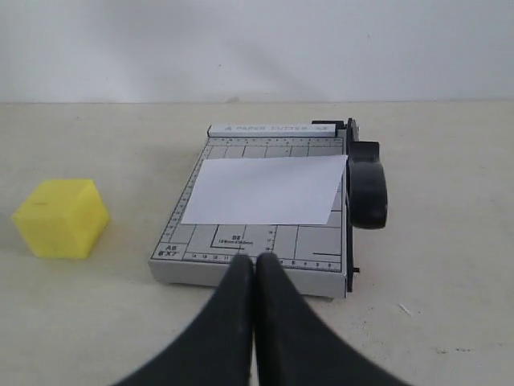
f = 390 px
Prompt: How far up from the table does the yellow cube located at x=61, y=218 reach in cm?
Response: I'd say 6.3 cm.

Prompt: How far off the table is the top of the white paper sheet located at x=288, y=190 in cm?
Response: Its top is 4.3 cm up.

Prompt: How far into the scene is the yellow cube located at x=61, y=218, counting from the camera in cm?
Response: It's roughly 39.8 cm from the lens.

